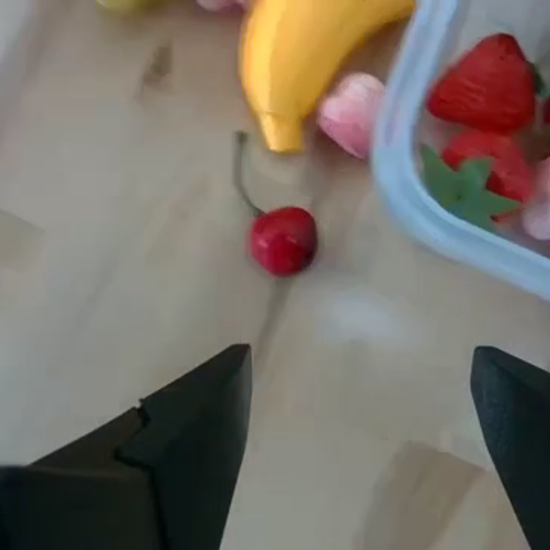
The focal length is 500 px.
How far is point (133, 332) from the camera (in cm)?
16.5
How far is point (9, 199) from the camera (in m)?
0.164
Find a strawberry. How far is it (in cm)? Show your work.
Position in the image: (483, 93)
Edges: (458, 60), (520, 129)
Size in the image = sqrt((520 - 458)**2 + (129 - 60)**2) = 93 px
True size ~ 3.0 cm
Depth = focal length * true size / size in the image = 500 * 3.0 / 93 = 16.1 cm
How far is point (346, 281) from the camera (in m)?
0.175
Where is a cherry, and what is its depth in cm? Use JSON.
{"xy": [281, 229], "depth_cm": 15.8}
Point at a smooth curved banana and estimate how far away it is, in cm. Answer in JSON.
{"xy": [303, 32], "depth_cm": 15.3}
